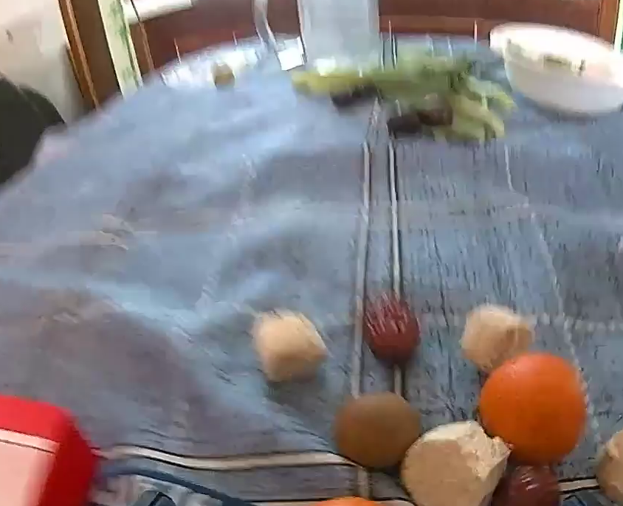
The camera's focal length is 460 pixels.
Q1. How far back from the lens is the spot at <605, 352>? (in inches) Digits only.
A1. 5.7

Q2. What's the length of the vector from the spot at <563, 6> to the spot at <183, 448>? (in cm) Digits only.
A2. 114.1

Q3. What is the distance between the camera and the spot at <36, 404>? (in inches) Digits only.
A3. 5.1

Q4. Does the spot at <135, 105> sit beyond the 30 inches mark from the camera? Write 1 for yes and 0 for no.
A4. 0

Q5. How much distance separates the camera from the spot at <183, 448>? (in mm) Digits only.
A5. 141

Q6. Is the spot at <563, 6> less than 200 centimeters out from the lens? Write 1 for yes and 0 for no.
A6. 1

